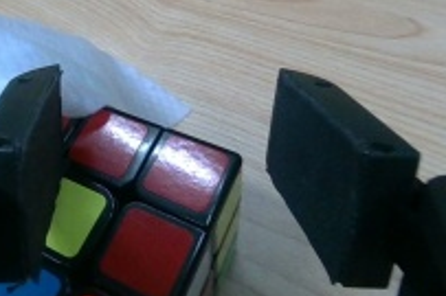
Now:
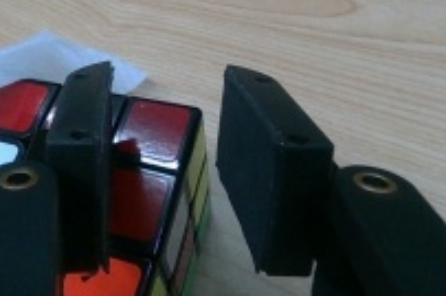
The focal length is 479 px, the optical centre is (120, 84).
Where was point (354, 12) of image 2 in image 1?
[419, 35]
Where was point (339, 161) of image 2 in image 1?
hidden
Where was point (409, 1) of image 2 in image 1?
out of view
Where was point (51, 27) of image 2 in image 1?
[89, 29]
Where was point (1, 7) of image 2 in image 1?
[36, 4]
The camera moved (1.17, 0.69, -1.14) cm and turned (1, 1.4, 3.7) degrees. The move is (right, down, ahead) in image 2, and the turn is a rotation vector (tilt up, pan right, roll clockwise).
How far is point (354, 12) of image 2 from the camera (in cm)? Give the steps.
Same point in image 1: (419, 35)
Lens distortion: small
Without the rotation = (419, 35) rotated by (-1, -1.4, -3.7) degrees = (399, 26)
Disparity in x = 399 - 354 = 45 px
Pixels from centre = 399 - 120 = 279 px
Depth = (focal length * move right - pixels from centre * move ahead) / disparity = (479 * 1.17 - 279 * (-1.14)) / 45 = (560.43 - (-318.06)) / 45 = 878.49 / 45 = 19.5 cm
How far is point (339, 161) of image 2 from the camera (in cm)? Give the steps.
Same point in image 1: hidden, so can't triangulate
Depth by eye ≈ 15.7 cm
